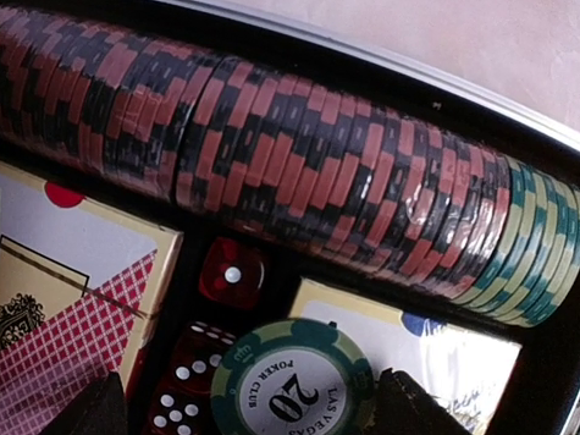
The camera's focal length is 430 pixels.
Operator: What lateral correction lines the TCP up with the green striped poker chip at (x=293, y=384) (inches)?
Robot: Right by 0.4 inches.
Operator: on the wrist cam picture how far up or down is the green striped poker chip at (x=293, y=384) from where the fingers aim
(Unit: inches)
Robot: Up by 0.1 inches.
